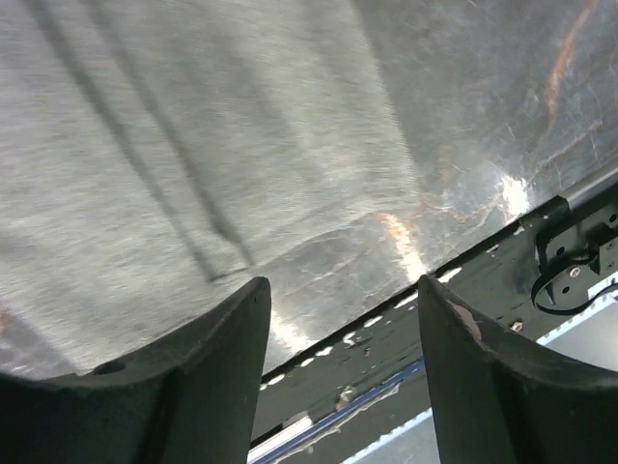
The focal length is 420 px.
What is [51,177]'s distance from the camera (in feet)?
0.53

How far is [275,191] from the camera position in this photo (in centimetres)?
18.9

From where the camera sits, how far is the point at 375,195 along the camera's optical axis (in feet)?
0.67

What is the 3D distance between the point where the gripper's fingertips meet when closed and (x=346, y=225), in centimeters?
6.3

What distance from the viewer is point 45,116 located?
0.15m

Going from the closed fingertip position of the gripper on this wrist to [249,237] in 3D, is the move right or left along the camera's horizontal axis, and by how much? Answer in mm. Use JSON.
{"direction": "left", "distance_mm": 39}

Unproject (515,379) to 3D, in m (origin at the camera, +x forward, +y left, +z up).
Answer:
(0.062, -0.032, -0.023)

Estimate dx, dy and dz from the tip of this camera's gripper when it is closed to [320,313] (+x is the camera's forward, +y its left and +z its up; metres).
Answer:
(0.084, 0.005, -0.026)

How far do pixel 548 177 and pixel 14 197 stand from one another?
0.834ft

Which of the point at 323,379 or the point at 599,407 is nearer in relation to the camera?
the point at 599,407

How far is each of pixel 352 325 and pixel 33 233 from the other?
0.16 metres

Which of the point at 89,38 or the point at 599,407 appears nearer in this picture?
the point at 599,407

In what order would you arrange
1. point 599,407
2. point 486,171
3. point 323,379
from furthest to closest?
point 323,379, point 486,171, point 599,407

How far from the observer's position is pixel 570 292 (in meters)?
0.27

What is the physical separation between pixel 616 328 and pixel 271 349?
11.70 inches

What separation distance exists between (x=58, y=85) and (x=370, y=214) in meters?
0.14

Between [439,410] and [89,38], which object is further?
[89,38]

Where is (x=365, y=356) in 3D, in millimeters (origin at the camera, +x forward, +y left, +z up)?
(261, -36, -78)

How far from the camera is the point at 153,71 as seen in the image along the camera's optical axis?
15.2 cm

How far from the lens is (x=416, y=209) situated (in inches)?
8.41

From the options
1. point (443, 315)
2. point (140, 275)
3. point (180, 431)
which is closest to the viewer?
point (180, 431)

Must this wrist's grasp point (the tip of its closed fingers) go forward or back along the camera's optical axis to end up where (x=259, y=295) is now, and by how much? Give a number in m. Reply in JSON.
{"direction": "back", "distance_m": 0.018}

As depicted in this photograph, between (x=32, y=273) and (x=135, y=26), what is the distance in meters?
0.11

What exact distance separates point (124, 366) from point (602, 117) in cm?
25.3

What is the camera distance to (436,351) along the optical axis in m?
0.11

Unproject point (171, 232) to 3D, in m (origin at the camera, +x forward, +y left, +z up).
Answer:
(0.186, 0.059, 0.000)

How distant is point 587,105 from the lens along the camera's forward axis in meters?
0.21
